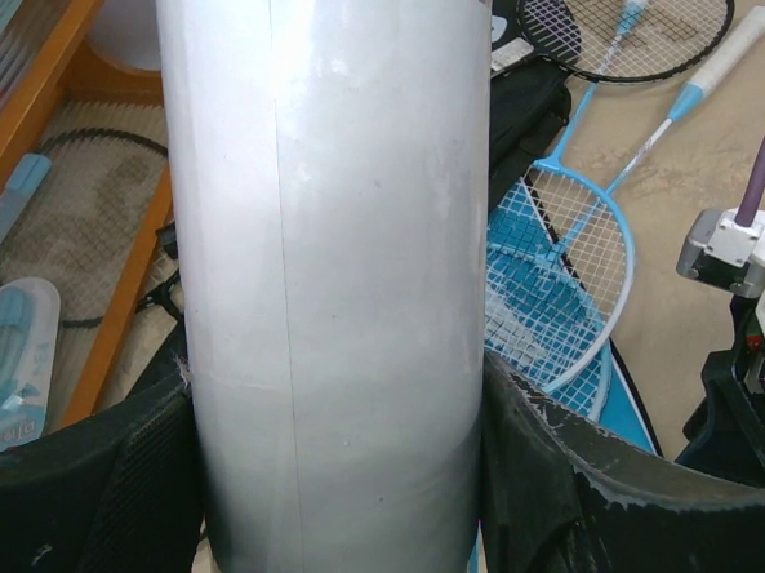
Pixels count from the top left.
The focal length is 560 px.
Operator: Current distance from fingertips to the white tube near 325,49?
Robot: 3.5 in
